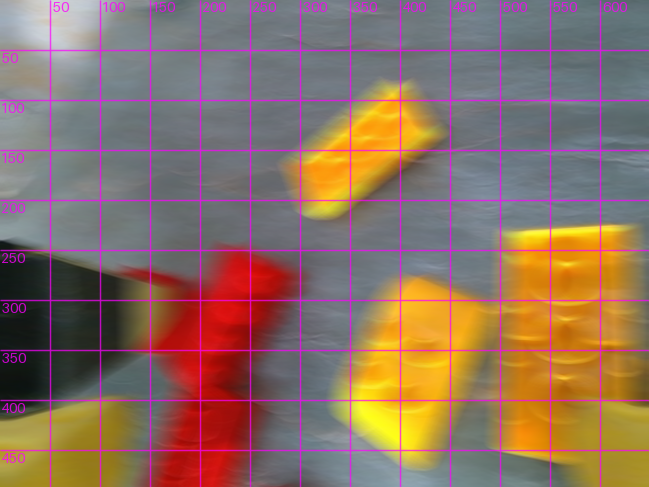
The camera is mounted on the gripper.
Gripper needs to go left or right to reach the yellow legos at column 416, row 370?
right
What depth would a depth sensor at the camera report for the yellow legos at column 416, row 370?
141 mm
